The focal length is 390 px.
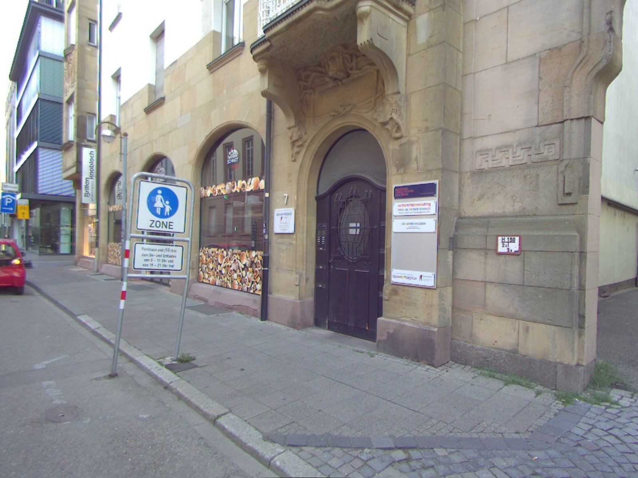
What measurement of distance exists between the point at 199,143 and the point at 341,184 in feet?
14.7

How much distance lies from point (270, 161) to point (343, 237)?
72.1 inches

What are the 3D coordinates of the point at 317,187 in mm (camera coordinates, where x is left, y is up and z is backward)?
(32, 826, -6617)

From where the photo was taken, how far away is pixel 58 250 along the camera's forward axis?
2835 centimetres

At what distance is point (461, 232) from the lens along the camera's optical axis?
457 cm

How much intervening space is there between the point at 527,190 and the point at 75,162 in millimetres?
16947

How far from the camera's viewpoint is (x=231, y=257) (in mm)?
8306

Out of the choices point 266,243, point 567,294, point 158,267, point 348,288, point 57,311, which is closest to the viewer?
point 567,294

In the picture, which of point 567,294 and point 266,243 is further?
point 266,243

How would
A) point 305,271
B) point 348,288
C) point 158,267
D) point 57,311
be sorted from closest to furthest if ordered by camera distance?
point 158,267
point 348,288
point 305,271
point 57,311

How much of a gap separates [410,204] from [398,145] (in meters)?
0.76

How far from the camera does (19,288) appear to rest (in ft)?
34.8

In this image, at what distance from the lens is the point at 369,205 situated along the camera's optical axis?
559 cm

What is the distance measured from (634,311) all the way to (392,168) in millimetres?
5815

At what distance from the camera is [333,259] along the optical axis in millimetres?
6190

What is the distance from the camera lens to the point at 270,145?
6.91m

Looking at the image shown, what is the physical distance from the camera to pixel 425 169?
15.0 ft

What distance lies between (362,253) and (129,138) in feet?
33.8

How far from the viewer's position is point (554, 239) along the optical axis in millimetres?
3908

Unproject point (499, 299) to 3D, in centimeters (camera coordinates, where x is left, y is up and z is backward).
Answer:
(-194, -63, -427)

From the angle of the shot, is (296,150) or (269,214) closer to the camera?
(296,150)

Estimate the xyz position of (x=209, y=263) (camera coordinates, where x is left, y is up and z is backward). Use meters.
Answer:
(2.53, -0.53, -8.95)

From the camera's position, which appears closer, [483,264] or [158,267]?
[483,264]
